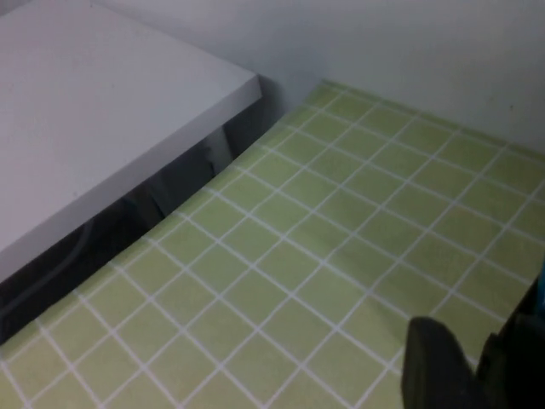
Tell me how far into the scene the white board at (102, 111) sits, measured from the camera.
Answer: 666 mm
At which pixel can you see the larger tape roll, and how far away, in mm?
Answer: I can't see the larger tape roll here.
